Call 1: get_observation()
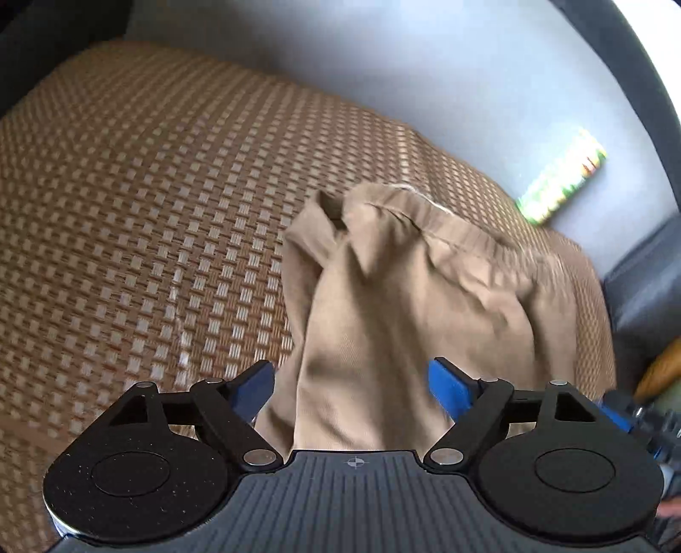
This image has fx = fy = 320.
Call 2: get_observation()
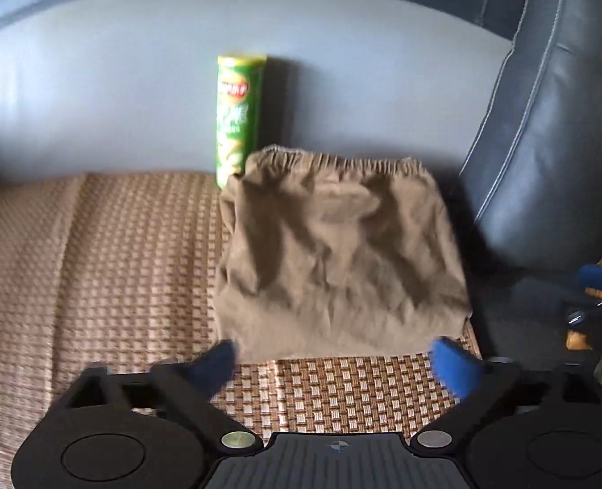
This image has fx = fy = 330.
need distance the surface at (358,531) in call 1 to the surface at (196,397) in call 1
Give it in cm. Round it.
I'd say 6 centimetres.
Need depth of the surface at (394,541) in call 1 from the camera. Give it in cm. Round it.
About 4 centimetres.
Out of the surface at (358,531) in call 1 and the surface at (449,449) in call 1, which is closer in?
The surface at (358,531) in call 1.
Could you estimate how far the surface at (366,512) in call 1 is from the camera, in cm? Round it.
The depth is 4 centimetres.
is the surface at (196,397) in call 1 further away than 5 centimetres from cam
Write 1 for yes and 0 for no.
1
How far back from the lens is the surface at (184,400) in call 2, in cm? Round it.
I'd estimate 7 centimetres.
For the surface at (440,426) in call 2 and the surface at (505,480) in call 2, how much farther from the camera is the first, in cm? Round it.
The surface at (440,426) in call 2 is farther by 2 centimetres.
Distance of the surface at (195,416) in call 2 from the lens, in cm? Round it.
It's roughly 7 centimetres from the lens.
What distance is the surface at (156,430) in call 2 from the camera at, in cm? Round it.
About 6 centimetres.
